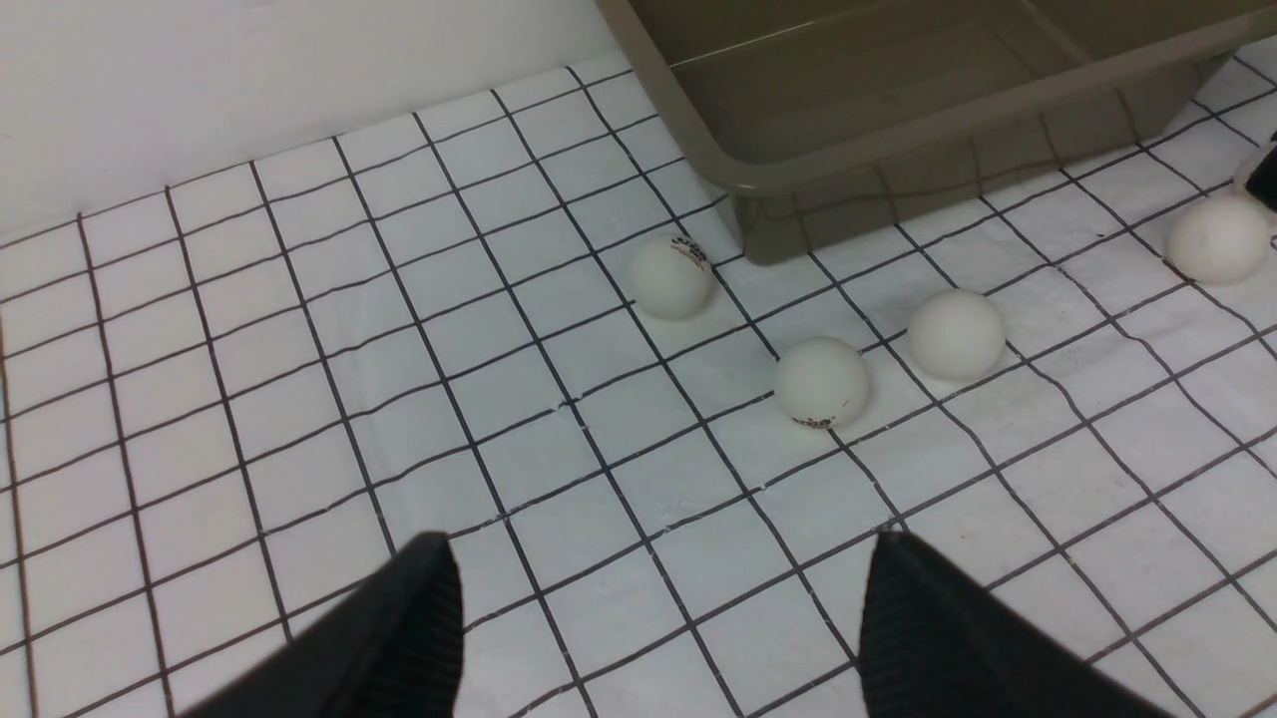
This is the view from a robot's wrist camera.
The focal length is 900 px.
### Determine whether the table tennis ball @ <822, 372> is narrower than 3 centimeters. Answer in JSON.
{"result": false}

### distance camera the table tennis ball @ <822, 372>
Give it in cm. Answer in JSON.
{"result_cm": 37.8}

